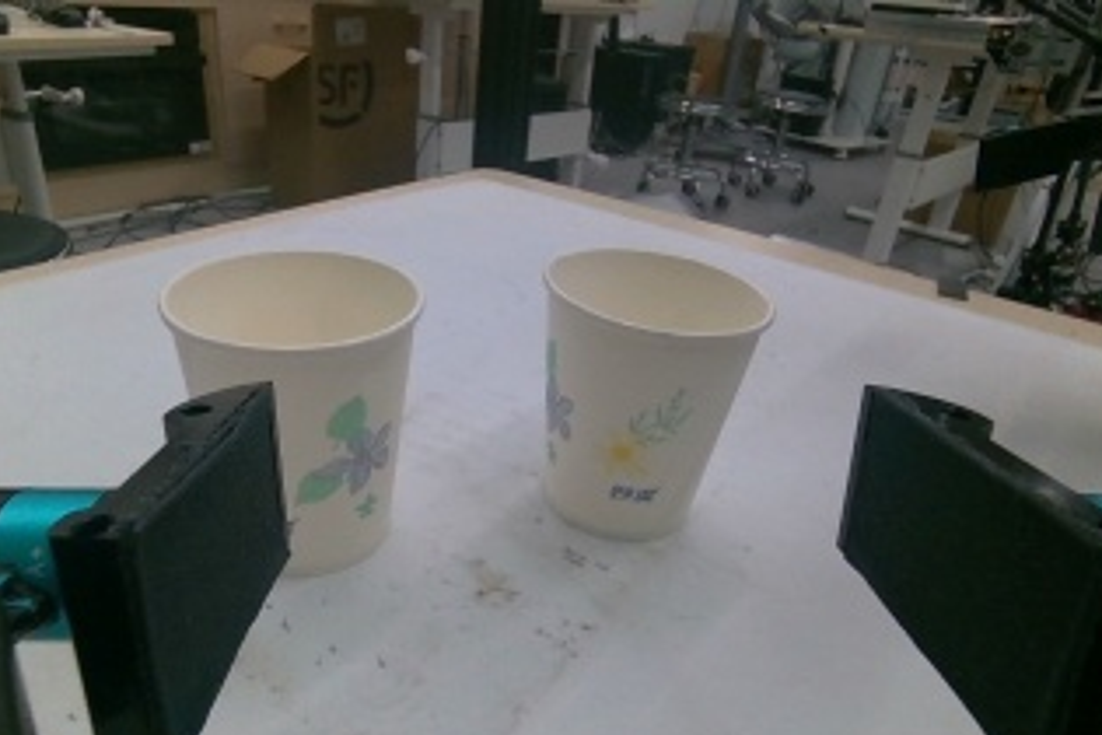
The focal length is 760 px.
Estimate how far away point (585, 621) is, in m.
0.224
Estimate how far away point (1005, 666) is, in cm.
7.2
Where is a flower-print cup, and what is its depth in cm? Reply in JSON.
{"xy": [683, 348], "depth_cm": 21.0}
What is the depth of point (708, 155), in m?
3.933
